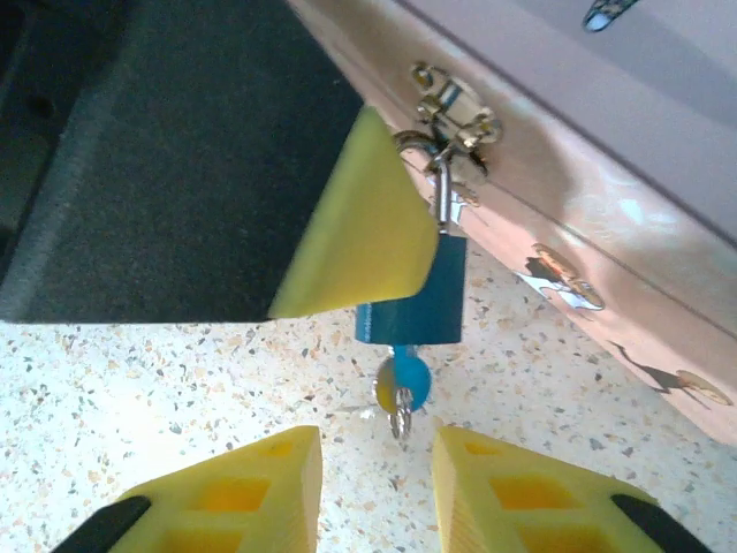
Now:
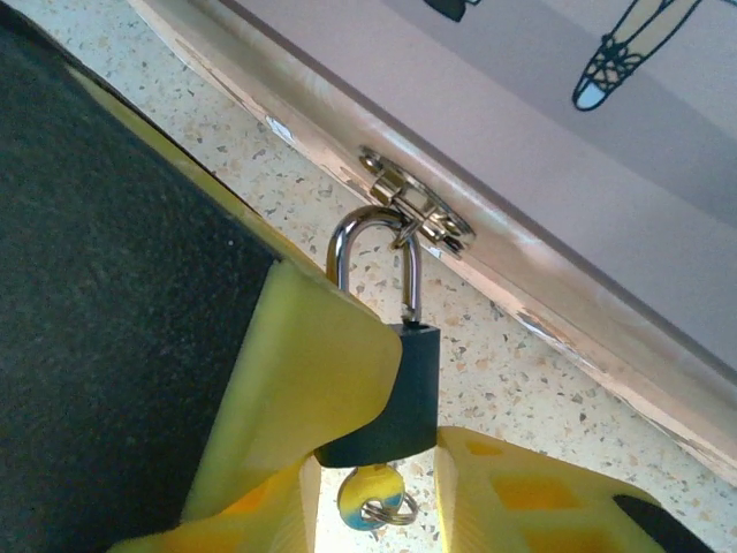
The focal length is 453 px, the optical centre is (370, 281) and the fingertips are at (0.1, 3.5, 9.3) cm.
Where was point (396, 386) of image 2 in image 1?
[431, 275]
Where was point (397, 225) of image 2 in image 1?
[433, 150]
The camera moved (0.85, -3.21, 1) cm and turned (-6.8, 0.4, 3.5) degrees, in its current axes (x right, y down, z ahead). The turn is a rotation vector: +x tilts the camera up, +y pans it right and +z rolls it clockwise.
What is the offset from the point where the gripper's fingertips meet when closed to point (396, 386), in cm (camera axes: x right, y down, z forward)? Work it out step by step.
Same point in image 1: (431, 275)
Lens distortion: small
Corrected for the turn = (431, 275) rotated by (6.8, -0.4, -3.5) degrees = (426, 217)
Shift in y = 217 − 386 = -169 px
Pixels from centre = 217 − 281 = -64 px
Depth = (focal length × move down − pixels from centre × move ahead) ÷ shift = (453 × (-3.21) − (-64) × 1) ÷ (-169) = (-1454.13 − (-64)) ÷ (-169) = -1390.13 ÷ (-169) = 8.2 cm
Right of the camera = (x − centre x) × depth ÷ focal length = (396 − 370) × 8.2 ÷ 453 = 0.5 cm
Down from the camera = (y − centre y) × depth ÷ focal length = (386 − 281) × 8.2 ÷ 453 = 1.9 cm
Offset = (right, down, depth) − fingertips = (0.5, 1.9, 8.2) − (0.1, 3.5, 9.3) = (0.4, -1.6, -1.1) cm
Between the fingers? no
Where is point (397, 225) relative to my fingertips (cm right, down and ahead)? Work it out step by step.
Same point in image 1: (433, 150)
Lens distortion: small
Corrected for the turn = (433, 150) rotated by (6.8, -0.4, -3.5) degrees = (422, 86)
Shift in y = 86 − 225 = -139 px
Pixels from centre = 86 − 281 = -195 px
Depth = (focal length × move down − pixels from centre × move ahead) ÷ shift = (453 × (-3.21) − (-195) × 1) ÷ (-139) = (-1454.13 − (-195)) ÷ (-139) = -1259.13 ÷ (-139) = 9.1 cm
Right of the camera = (x − centre x) × depth ÷ focal length = (397 − 370) × 9.1 ÷ 453 = 0.5 cm
Down from the camera = (y − centre y) × depth ÷ focal length = (225 − 281) × 9.1 ÷ 453 = -1.1 cm
Offset = (right, down, depth) − fingertips = (0.5, -1.1, 9.1) − (0.1, 3.5, 9.3) = (0.4, -4.6, -0.2) cm
Between the fingers? no
